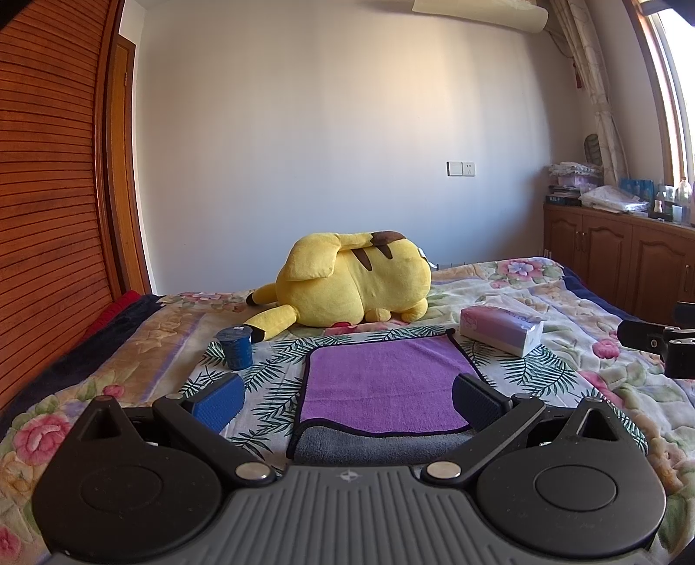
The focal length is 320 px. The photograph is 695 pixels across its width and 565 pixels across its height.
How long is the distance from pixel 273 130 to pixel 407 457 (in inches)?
67.93

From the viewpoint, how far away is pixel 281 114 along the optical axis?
1.53 metres

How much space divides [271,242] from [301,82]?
0.94 meters

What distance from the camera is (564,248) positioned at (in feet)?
5.24

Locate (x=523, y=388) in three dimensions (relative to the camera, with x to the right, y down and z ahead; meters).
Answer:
(0.269, 0.135, 0.442)

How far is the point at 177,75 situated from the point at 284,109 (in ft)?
2.49

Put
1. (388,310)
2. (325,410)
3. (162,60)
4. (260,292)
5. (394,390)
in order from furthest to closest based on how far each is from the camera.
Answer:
(162,60)
(260,292)
(388,310)
(394,390)
(325,410)

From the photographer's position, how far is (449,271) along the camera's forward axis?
1072 mm

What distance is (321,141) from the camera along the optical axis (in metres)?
1.60

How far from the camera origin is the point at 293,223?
1735mm

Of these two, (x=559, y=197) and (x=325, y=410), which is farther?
(x=559, y=197)

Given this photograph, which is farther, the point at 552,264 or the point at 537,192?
the point at 537,192

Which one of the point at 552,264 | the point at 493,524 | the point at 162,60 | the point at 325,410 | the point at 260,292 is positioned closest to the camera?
the point at 493,524

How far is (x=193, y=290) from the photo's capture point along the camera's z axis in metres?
1.82

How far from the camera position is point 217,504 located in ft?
0.16

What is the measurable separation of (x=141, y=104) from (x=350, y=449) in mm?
2175

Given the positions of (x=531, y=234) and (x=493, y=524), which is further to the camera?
(x=531, y=234)

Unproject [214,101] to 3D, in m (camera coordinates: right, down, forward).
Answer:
(-0.774, -1.138, 1.468)

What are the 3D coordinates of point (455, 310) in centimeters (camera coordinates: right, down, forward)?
(26.9, 2.5, 80.6)

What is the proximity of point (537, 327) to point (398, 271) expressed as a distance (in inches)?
13.95

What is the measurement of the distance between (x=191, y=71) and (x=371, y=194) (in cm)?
135.0

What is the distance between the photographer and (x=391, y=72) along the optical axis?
58.30 inches

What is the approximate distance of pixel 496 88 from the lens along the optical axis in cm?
150.8
